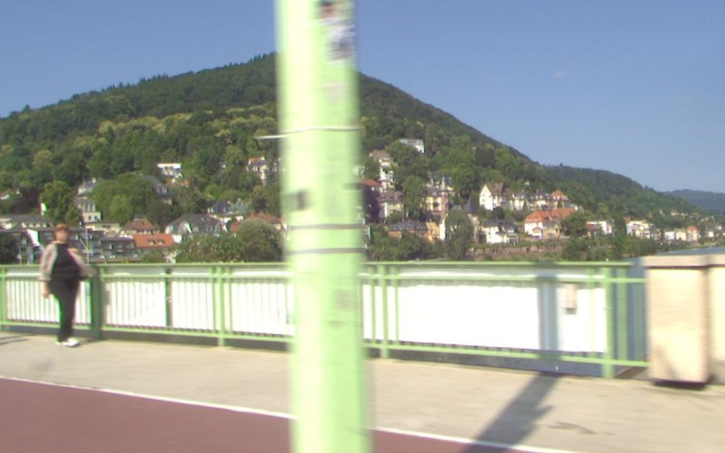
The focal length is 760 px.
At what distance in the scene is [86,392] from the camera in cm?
703

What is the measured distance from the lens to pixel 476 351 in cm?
771

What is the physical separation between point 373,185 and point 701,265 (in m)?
4.49

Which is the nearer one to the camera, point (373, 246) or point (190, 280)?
point (373, 246)

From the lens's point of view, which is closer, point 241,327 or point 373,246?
point 373,246

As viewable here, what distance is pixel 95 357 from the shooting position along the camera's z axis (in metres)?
9.13

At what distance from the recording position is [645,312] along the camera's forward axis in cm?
671

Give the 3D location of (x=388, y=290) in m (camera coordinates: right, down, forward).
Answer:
(0.30, 0.68, 8.40)

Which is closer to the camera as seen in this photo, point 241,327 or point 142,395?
point 142,395

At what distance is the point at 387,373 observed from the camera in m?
7.55

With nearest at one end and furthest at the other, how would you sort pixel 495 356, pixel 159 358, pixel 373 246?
pixel 373 246, pixel 495 356, pixel 159 358

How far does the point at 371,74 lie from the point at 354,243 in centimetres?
59

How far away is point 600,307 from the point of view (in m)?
7.01

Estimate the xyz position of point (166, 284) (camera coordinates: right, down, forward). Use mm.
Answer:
(-2671, 766, 10566)

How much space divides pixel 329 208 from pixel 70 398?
496cm

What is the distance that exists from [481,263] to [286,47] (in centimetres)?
516

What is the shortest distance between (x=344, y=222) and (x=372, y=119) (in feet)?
1.23

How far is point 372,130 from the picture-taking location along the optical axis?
2789 millimetres

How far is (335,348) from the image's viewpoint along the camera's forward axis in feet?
8.86

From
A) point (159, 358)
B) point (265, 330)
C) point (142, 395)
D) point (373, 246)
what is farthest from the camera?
point (265, 330)

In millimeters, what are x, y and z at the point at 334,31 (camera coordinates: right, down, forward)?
(-96, -675, 2781)

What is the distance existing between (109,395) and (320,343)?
479 centimetres

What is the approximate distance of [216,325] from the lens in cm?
993
